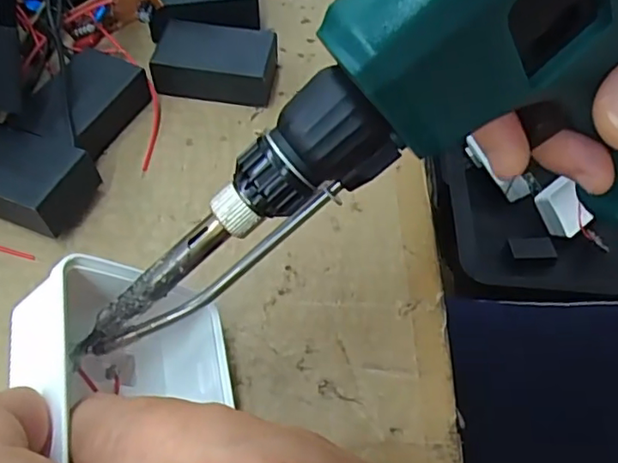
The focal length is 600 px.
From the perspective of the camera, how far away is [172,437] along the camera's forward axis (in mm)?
104

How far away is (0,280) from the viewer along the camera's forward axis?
0.204 meters

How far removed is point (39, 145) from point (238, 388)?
0.367 feet

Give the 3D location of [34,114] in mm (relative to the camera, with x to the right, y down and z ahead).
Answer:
(-102, -44, 223)

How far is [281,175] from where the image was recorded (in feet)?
0.456

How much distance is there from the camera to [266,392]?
187 millimetres

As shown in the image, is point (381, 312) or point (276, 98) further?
point (276, 98)

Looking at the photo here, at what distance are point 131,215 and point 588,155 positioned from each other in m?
0.156

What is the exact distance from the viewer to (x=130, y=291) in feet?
0.508

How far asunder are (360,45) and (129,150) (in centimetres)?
14.0

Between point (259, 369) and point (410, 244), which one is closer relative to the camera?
point (259, 369)

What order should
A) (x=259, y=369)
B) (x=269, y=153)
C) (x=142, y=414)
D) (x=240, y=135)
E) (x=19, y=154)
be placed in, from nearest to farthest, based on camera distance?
(x=142, y=414), (x=269, y=153), (x=259, y=369), (x=19, y=154), (x=240, y=135)

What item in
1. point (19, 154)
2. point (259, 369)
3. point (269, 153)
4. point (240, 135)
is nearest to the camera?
point (269, 153)

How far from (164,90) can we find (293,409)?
0.146 m

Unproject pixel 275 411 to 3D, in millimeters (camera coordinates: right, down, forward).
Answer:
(-10, 55, 184)

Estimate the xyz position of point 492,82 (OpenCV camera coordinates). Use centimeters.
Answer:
(4.3, -3.5, 14.0)

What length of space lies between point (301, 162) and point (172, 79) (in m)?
0.131

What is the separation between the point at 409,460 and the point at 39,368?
0.348 feet

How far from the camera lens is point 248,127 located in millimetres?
249

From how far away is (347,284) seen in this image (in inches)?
8.21

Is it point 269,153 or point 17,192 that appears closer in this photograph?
point 269,153

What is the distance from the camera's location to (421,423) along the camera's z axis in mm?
183

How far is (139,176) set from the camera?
232mm
